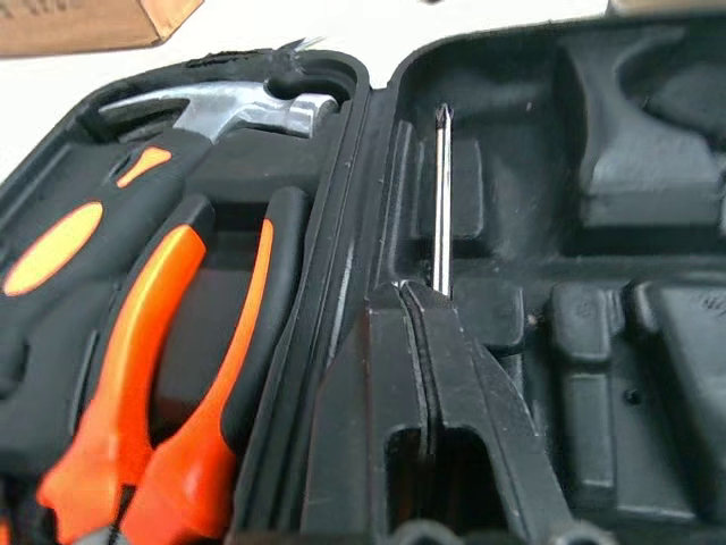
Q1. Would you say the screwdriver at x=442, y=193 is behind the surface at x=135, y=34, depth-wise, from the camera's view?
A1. no

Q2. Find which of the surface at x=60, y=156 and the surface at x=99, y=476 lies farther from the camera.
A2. surface at x=60, y=156

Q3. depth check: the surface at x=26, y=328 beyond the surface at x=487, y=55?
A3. no

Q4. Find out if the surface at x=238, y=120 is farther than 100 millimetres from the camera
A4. yes

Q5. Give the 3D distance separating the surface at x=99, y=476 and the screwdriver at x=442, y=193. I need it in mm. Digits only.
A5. 115

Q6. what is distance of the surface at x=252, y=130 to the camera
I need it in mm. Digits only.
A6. 164

